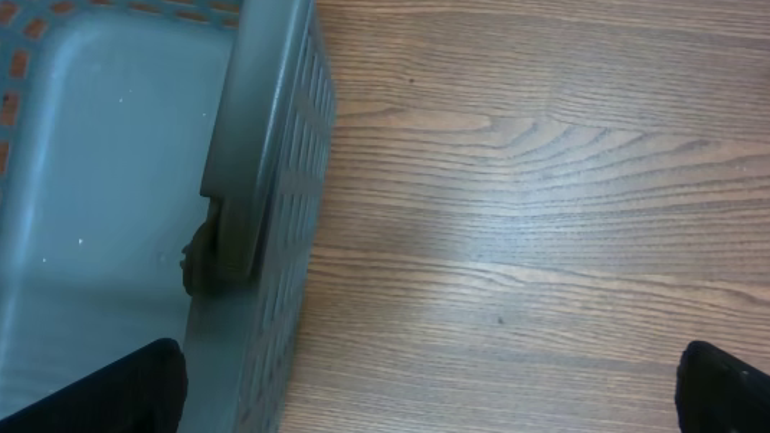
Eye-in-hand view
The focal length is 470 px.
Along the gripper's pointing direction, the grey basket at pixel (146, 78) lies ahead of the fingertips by 32.2 centimetres.
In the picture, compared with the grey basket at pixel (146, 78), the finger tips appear lower.
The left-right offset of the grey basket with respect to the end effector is 23.4 centimetres to the left.
